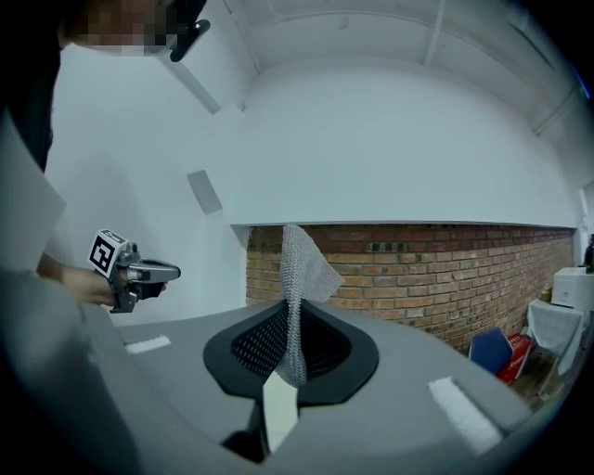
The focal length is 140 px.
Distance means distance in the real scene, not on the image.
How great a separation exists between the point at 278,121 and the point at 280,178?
0.448m

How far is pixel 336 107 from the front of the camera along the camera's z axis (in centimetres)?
66.2

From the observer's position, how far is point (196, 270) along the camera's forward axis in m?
0.636

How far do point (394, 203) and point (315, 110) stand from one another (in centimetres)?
72.2

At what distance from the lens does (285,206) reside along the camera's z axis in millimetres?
647

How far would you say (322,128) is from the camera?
660mm

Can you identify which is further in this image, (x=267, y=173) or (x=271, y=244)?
(x=271, y=244)

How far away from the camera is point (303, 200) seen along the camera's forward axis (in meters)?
0.629

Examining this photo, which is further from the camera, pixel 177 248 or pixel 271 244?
pixel 271 244

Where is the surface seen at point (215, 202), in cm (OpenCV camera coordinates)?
(-42.0, -16.1, 65.0)

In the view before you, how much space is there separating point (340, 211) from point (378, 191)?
7.76 inches

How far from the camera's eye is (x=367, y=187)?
1.852ft

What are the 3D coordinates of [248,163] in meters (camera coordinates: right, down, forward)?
(-0.289, -0.413, 0.745)

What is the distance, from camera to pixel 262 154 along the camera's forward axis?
730mm

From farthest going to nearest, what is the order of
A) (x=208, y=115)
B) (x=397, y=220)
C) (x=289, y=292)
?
(x=208, y=115) → (x=397, y=220) → (x=289, y=292)

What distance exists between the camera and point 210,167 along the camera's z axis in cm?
56.9

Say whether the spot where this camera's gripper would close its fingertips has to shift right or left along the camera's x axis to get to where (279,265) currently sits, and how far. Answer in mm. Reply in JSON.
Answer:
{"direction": "left", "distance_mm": 92}

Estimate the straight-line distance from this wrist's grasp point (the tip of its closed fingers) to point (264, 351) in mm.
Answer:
43

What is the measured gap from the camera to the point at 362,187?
569mm

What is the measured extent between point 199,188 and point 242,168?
10.90 inches

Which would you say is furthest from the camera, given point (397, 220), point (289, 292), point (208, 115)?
point (208, 115)

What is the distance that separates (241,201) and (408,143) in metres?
0.947

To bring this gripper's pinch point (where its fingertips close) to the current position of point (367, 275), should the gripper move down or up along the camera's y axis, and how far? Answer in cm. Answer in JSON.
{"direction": "down", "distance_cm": 15.6}

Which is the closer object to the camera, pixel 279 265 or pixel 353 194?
pixel 353 194

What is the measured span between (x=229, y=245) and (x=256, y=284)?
0.919 feet

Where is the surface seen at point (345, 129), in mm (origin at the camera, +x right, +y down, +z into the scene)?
(261, -565, 627)

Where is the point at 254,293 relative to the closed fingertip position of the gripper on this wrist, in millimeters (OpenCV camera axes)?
(-250, 309, 678)
